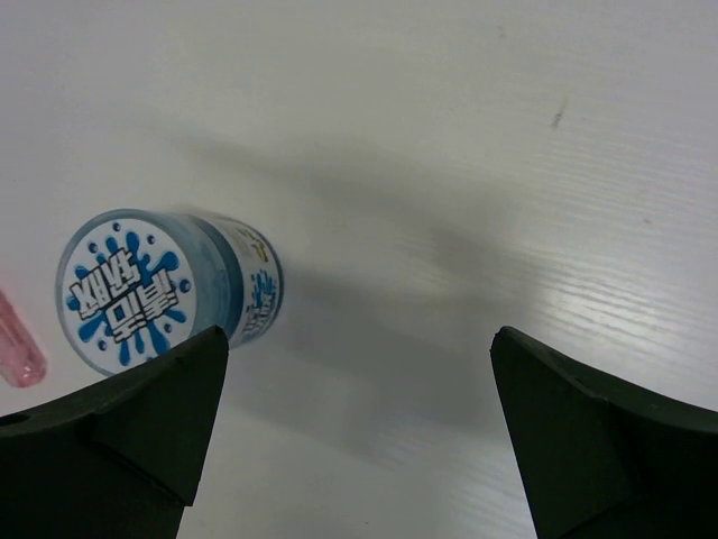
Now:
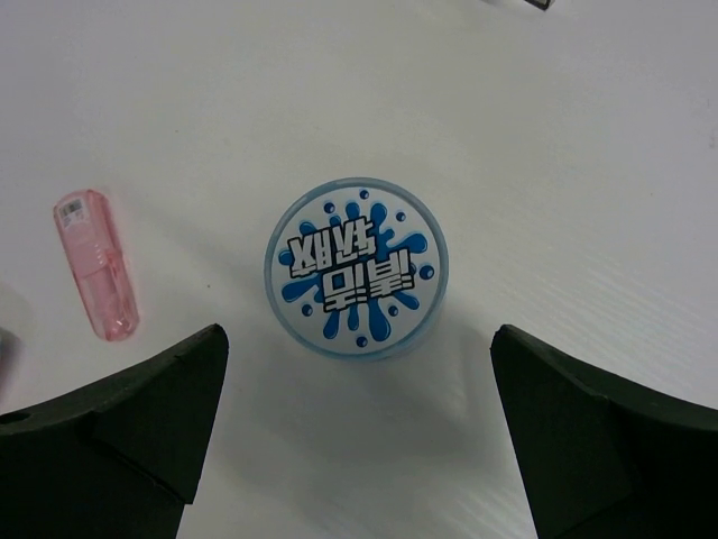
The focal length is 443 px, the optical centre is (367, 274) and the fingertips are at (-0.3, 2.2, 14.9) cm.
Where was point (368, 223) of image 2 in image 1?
[127, 253]
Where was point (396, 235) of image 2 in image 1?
[152, 258]
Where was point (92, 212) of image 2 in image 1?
out of view
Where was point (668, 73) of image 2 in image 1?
out of view
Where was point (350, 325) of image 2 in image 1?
[138, 349]
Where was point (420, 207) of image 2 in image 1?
[165, 225]
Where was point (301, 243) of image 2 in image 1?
[80, 286]
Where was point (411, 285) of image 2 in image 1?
[176, 301]
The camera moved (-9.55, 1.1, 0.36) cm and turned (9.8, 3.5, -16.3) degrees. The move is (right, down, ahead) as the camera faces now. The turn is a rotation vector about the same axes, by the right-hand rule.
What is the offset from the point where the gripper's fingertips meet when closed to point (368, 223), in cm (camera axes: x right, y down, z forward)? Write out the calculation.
Same point in image 1: (127, 253)
Lens distortion: small
Without the rotation = (127, 253) rotated by (-9.8, -3.5, 16.3) degrees = (98, 256)
Disparity in x = 98 - 368 = -270 px
Pixels from centre = 98 - 367 = -269 px
Depth = (focal length * move right - pixels from centre * move ahead) / disparity = (443 * (-9.55) - (-269) * 0.36) / (-270) = (-4230.65 - (-96.84)) / (-270) = -4133.81 / (-270) = 15.3 cm
Right of the camera = (x - centre x) * depth / focal length = (368 - 367) * 15.3 / 443 = 0.0 cm
Down from the camera = (y - centre y) * depth / focal length = (223 - 274) * 15.3 / 443 = -1.8 cm
From the fingertips = (right, down, depth) - fingertips = (0.0, -1.8, 15.3) - (-0.3, 2.2, 14.9) = (0.3, -4.0, 0.4) cm
Between the fingers? no
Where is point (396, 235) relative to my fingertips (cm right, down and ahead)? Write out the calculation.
Same point in image 1: (152, 258)
Lens distortion: small
Without the rotation = (152, 258) rotated by (-9.8, -3.5, 16.3) degrees = (121, 268)
Disparity in x = 121 - 396 = -275 px
Pixels from centre = 121 - 367 = -246 px
Depth = (focal length * move right - pixels from centre * move ahead) / disparity = (443 * (-9.55) - (-246) * 0.36) / (-275) = (-4230.65 - (-88.56)) / (-275) = -4142.09 / (-275) = 15.1 cm
Right of the camera = (x - centre x) * depth / focal length = (396 - 367) * 15.1 / 443 = 1.0 cm
Down from the camera = (y - centre y) * depth / focal length = (235 - 274) * 15.1 / 443 = -1.3 cm
From the fingertips = (right, down, depth) - fingertips = (1.0, -1.3, 15.1) - (-0.3, 2.2, 14.9) = (1.3, -3.5, 0.2) cm
Between the fingers? no
